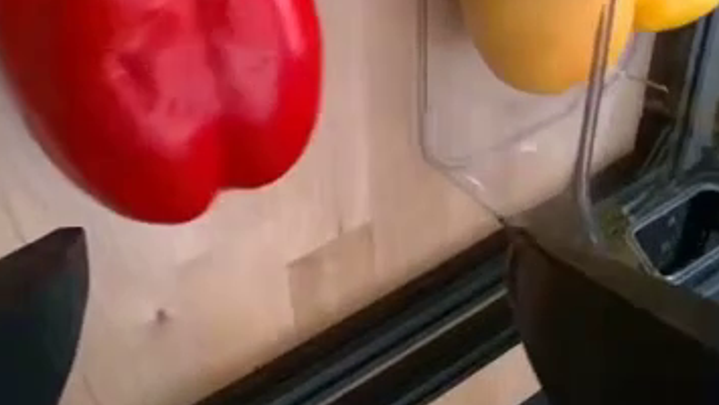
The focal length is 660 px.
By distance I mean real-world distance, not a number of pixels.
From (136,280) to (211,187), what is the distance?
9.5 centimetres

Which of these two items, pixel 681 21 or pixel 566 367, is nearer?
pixel 566 367

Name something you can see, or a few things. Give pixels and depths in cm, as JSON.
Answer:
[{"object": "red pepper", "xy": [158, 45], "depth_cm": 12.9}]

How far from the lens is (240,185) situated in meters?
0.165

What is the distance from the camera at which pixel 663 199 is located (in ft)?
1.373

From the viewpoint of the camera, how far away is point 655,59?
1.259 feet

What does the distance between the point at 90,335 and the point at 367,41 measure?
15.2 cm

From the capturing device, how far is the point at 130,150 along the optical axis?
13.7 cm

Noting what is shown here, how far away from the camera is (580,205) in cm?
39.3

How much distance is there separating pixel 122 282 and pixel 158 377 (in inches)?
2.10

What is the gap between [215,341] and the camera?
0.274 metres

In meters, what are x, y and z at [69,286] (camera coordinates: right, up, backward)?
(-0.042, -0.013, -0.092)

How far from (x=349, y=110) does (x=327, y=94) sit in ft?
0.047

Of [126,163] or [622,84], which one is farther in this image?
[622,84]

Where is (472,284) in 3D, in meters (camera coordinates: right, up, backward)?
(0.054, -0.040, -0.349)

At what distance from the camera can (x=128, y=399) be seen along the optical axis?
259mm

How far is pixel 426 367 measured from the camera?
1.152 feet

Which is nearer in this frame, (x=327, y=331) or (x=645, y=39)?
(x=327, y=331)
